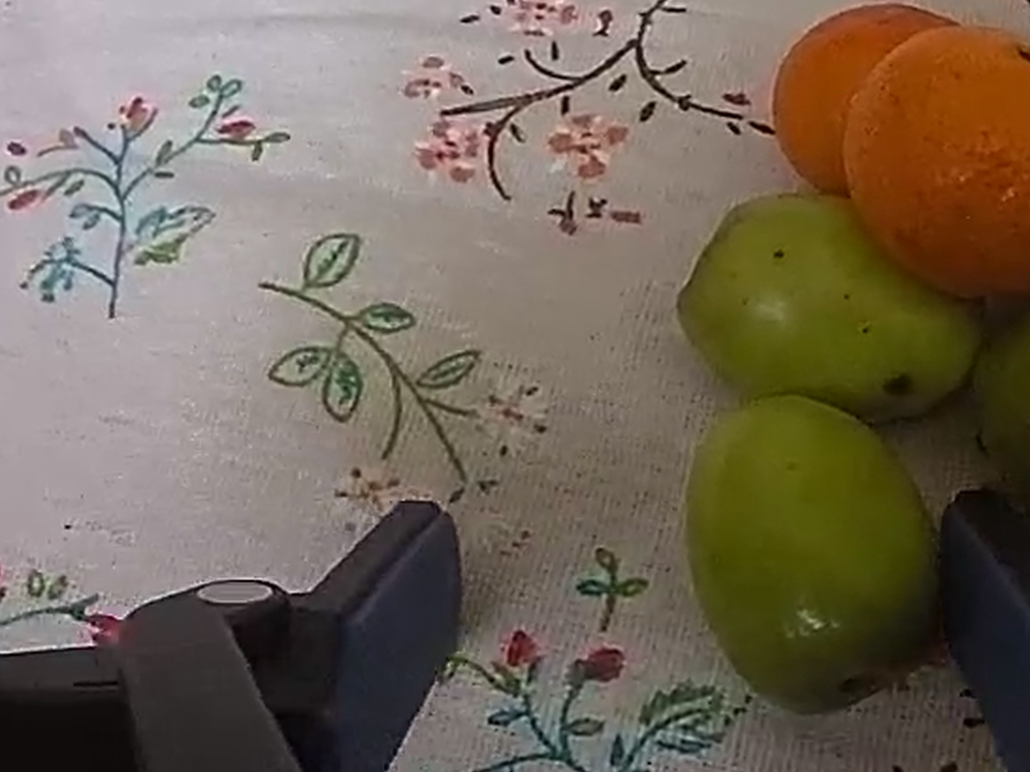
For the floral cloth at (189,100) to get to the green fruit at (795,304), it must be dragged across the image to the right.
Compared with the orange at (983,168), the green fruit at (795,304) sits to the left in the photo.
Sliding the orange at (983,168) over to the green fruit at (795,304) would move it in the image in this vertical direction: down.
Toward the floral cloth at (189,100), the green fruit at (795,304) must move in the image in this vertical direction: up.
